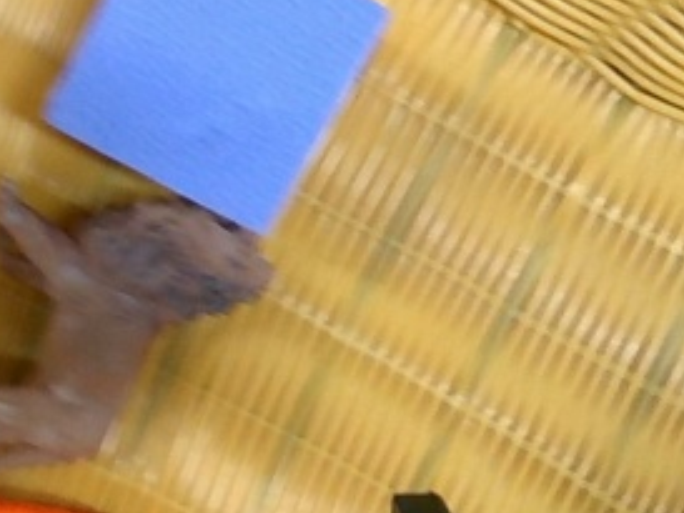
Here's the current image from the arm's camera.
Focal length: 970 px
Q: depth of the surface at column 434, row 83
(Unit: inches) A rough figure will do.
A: The surface at column 434, row 83 sits about 11 inches away.
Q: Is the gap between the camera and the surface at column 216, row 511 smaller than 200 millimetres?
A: no
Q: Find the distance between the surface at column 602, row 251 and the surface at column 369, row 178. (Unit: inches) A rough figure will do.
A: About 3 inches apart.
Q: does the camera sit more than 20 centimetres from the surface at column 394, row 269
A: yes
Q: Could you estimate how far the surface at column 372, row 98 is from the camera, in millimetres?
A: Around 288 millimetres.
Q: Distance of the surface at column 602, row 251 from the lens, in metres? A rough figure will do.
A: It's about 0.31 metres away.
